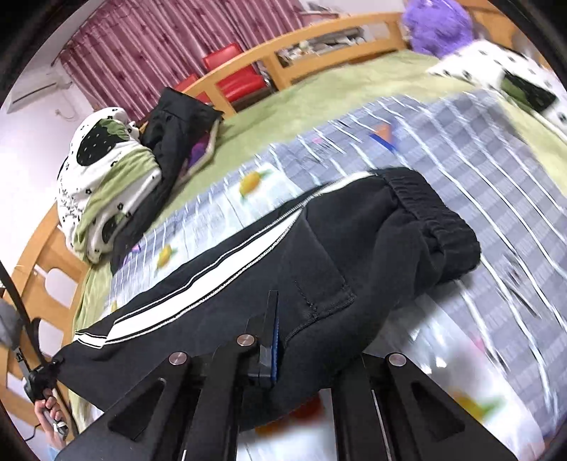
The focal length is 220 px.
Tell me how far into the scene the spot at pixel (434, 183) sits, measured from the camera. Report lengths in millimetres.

roughly 229 mm

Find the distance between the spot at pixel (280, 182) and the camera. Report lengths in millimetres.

roughly 377 mm

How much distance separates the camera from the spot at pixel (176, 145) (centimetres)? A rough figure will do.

roughly 56 cm

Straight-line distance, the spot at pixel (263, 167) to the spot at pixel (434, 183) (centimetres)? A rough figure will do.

roughly 32 cm

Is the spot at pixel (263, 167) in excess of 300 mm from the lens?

yes

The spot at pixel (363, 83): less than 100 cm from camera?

yes

